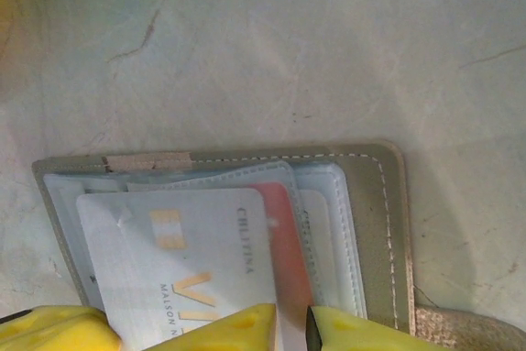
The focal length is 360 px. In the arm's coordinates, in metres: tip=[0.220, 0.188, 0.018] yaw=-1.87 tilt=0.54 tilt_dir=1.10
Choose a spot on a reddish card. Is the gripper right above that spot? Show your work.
Reddish card: at (289, 241)
Going straight down, the gripper lands at: (294, 323)
Error right in the image ≈ -0.002 m
Error up in the image ≈ 0.022 m
Image right, in the arm's axes = (cos(yaw), sin(yaw)) = (cos(-1.87), sin(-1.87)) = (-0.295, -0.956)
Image up, in the arm's axes = (-sin(yaw), cos(yaw)) = (0.956, -0.295)
Move = error right × image right + error up × image up = -0.002 × (-0.295, -0.956) + 0.022 × (0.956, -0.295) = (0.022, -0.005) m
Target = tip + move = (0.220, 0.188) + (0.022, -0.005) = (0.242, 0.183) m
Length of the move = √(0.022² + (-0.005)²) = 0.023 m
Lined up (within 0.02 m)? 0.023 ≥ 0.02, so no
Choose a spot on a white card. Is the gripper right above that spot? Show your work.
White card: at (174, 268)
Going straight down, the gripper lands at: (294, 323)
Error right in the image ≈ -0.034 m
Error up in the image ≈ 0.011 m
Image right, in the arm's axes = (cos(yaw), sin(yaw)) = (cos(-1.87), sin(-1.87)) = (-0.295, -0.956)
Image up, in the arm's axes = (-sin(yaw), cos(yaw)) = (0.956, -0.295)
Move = error right × image right + error up × image up = -0.034 × (-0.295, -0.956) + 0.011 × (0.956, -0.295) = (0.021, 0.029) m
Target = tip + move = (0.220, 0.188) + (0.021, 0.029) = (0.241, 0.217) m
Length of the move = √(0.021² + 0.029²) = 0.036 m
Lined up (within 0.02 m)? 0.036 ≥ 0.02, so no
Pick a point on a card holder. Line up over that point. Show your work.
Card holder: at (389, 223)
Going straight down, the gripper lands at: (294, 323)
Error right in the image ≈ 0.019 m
Error up in the image ≈ 0.029 m
Image right, in the arm's axes = (cos(yaw), sin(yaw)) = (cos(-1.87), sin(-1.87)) = (-0.295, -0.956)
Image up, in the arm's axes = (-sin(yaw), cos(yaw)) = (0.956, -0.295)
Move = error right × image right + error up × image up = 0.019 × (-0.295, -0.956) + 0.029 × (0.956, -0.295) = (0.022, -0.027) m
Target = tip + move = (0.220, 0.188) + (0.022, -0.027) = (0.242, 0.161) m
Length of the move = √(0.022² + (-0.027)²) = 0.035 m
Lined up before moving (within 0.02 m)? 0.035 ≥ 0.02, so no
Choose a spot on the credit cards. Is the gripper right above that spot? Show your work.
Credit cards: at (229, 241)
Going straight down, the gripper lands at: (294, 323)
Error right in the image ≈ -0.017 m
Error up in the image ≈ 0.021 m
Image right, in the arm's axes = (cos(yaw), sin(yaw)) = (cos(-1.87), sin(-1.87)) = (-0.295, -0.956)
Image up, in the arm's axes = (-sin(yaw), cos(yaw)) = (0.956, -0.295)
Move = error right × image right + error up × image up = -0.017 × (-0.295, -0.956) + 0.021 × (0.956, -0.295) = (0.025, 0.010) m
Target = tip + move = (0.220, 0.188) + (0.025, 0.010) = (0.245, 0.198) m
Length of the move = √(0.025² + 0.010²) = 0.027 m
Lined up (within 0.02 m)? 0.027 ≥ 0.02, so no
